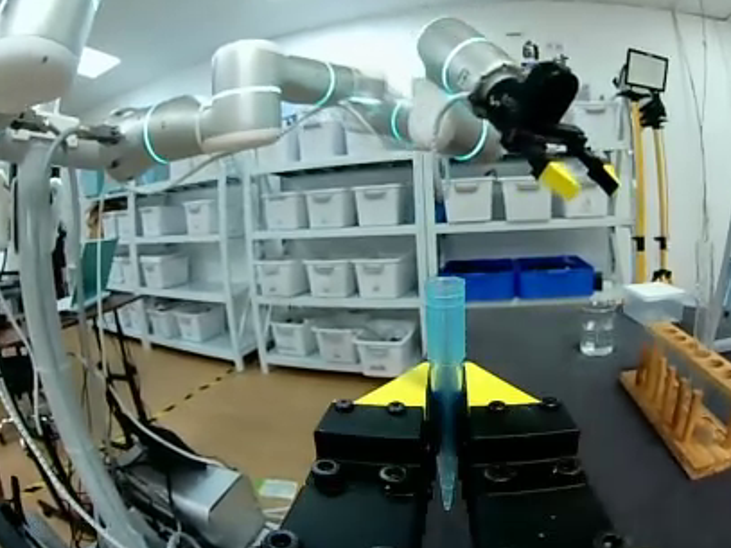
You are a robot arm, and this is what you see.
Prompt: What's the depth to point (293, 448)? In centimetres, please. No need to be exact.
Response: Its depth is about 164 cm.

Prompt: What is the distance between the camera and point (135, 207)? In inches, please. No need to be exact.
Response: 116 in, roughly.

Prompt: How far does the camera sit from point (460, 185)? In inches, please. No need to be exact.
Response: It's 75 in away.

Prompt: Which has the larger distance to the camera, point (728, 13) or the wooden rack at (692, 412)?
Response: Point (728, 13) sits farther back.

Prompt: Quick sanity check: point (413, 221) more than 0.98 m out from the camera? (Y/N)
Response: Y

